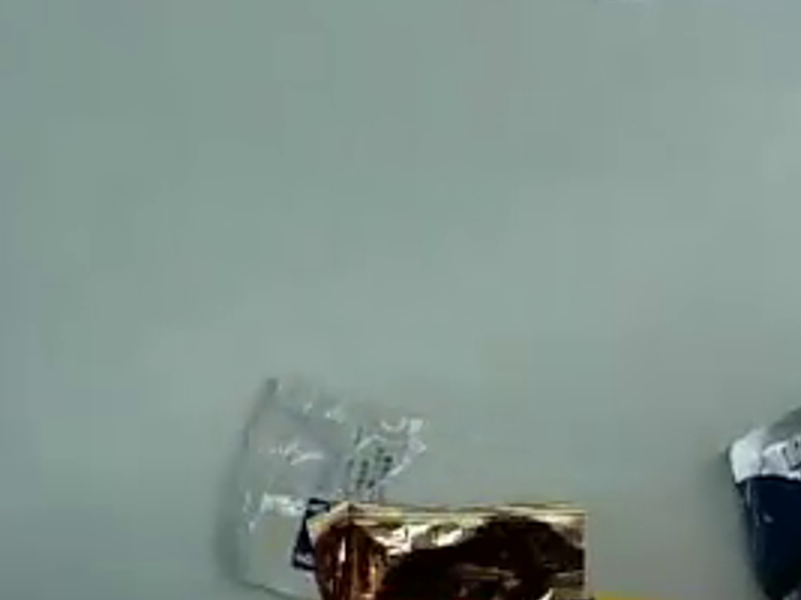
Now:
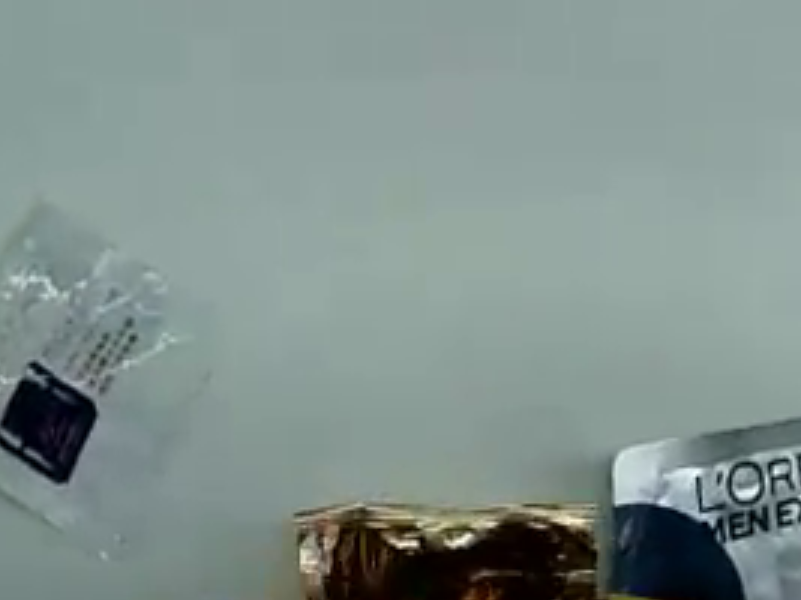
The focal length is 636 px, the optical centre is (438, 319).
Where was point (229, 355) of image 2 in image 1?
[463, 452]
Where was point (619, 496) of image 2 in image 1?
[738, 475]
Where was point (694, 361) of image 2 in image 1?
[762, 370]
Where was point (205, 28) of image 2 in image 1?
[357, 207]
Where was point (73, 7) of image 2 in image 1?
[228, 203]
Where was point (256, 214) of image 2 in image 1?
[452, 347]
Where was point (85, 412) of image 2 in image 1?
hidden
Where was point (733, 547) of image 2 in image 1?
out of view
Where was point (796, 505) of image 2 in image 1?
out of view
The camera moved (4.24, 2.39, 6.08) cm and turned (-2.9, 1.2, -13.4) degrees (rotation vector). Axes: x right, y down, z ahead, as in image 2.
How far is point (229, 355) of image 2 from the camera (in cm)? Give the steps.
In image 1: (463, 452)
Lens distortion: too large to triangulate
Estimated depth ≈ 13.8 cm
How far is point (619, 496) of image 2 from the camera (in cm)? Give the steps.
In image 1: (738, 475)
Lens distortion: too large to triangulate
Estimated depth ≈ 14.3 cm
